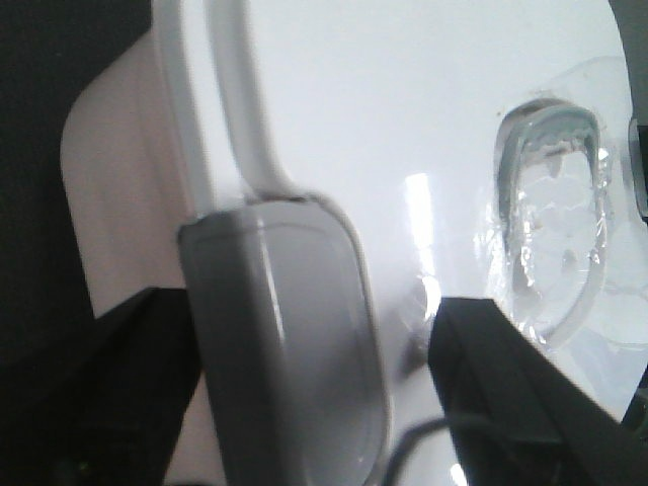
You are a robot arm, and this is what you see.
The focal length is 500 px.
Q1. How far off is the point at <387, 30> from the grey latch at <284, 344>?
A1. 0.077 m

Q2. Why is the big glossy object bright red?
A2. The big glossy object is white, not red.

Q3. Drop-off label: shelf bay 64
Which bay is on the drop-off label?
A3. The drop-off label says bay 64.

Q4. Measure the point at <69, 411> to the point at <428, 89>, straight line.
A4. 0.106 m

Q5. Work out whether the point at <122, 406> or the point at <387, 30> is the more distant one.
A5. the point at <387, 30>

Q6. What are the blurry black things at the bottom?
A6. The gripper's fingers

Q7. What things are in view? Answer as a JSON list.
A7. ["glossy white rounded object", "grey rounded latch or button", "clear oval piece", "black gripper fingers", "dark background surface"]

